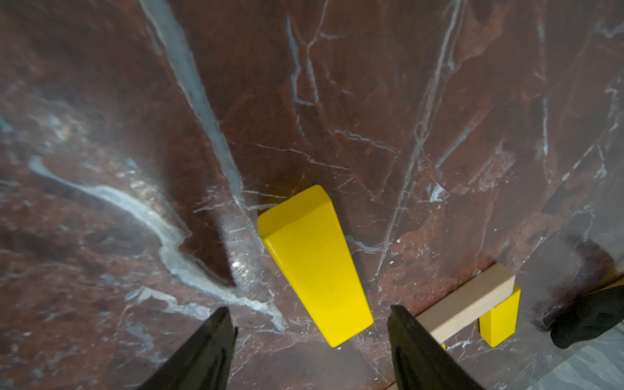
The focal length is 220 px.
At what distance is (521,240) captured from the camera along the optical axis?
0.592ft

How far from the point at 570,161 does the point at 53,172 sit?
0.273 m

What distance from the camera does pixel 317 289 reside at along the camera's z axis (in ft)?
0.330

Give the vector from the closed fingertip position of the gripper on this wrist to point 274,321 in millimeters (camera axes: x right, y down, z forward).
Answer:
(-21, 18, 30)

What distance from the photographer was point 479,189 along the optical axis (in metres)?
0.133

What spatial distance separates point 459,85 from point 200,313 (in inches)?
6.10

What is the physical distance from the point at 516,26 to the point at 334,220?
110 millimetres

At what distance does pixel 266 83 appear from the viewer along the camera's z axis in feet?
0.238

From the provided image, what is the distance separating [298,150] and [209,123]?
3.3 centimetres

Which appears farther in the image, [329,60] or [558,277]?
[558,277]

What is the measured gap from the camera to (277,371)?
149 mm

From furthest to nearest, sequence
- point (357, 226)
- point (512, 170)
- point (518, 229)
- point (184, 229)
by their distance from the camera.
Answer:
point (518, 229) > point (512, 170) > point (357, 226) > point (184, 229)

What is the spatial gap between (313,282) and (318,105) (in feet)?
0.229

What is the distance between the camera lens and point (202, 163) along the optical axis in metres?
0.077

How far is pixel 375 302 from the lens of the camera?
0.150 m

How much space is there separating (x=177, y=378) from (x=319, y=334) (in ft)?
0.337

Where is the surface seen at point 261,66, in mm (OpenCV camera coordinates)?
(-16, -38, 70)

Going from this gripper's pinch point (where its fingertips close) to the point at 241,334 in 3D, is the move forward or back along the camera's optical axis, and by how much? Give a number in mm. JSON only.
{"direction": "forward", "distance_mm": 26}

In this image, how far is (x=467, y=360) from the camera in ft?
0.907

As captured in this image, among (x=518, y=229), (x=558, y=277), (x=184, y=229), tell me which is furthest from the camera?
(x=558, y=277)

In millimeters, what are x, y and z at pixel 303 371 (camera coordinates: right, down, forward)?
(-5, 122, 160)

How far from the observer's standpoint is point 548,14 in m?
0.096

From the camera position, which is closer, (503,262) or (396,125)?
(396,125)

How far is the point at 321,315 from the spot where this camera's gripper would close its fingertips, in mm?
17

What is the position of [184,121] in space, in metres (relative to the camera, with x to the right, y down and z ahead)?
(-0.040, -0.022, 0.070)

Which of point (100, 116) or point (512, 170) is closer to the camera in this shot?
point (100, 116)

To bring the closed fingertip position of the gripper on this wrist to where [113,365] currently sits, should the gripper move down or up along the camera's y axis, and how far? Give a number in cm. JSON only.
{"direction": "down", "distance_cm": 2.5}
